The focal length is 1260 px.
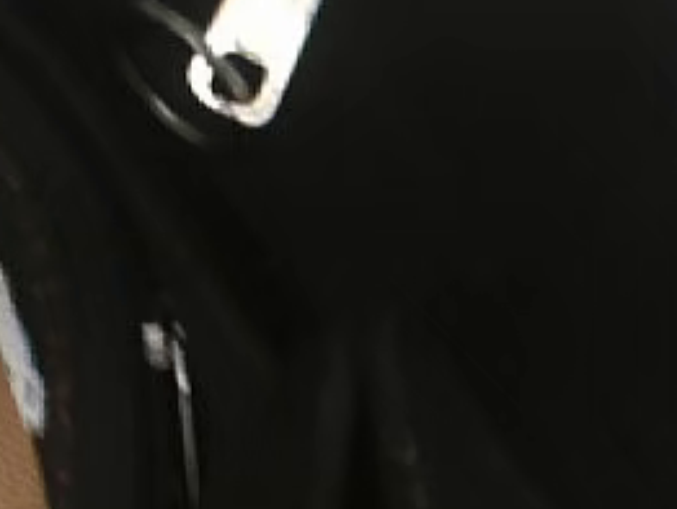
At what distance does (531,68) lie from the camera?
0.176 meters

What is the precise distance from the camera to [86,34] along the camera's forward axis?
166mm

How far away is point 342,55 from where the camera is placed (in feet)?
0.564

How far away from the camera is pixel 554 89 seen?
177 millimetres

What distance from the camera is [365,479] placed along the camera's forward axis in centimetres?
10.5

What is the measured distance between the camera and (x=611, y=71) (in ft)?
0.576

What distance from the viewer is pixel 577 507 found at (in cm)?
19.5

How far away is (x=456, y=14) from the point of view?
174 mm
